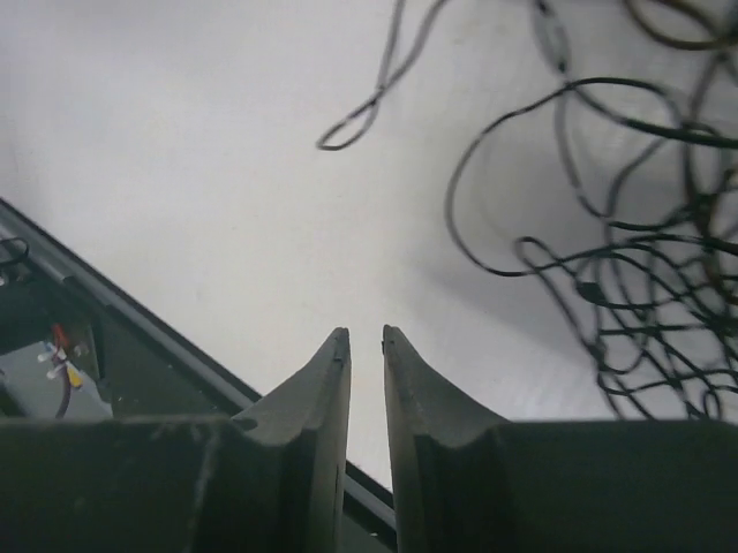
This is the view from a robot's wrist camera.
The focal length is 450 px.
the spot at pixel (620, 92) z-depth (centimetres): 12
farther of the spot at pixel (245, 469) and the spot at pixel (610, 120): spot at pixel (610, 120)
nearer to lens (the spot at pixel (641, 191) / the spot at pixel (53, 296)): spot at pixel (641, 191)
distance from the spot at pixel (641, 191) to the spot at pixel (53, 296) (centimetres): 47
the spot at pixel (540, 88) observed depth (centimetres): 13
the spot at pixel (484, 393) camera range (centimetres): 18
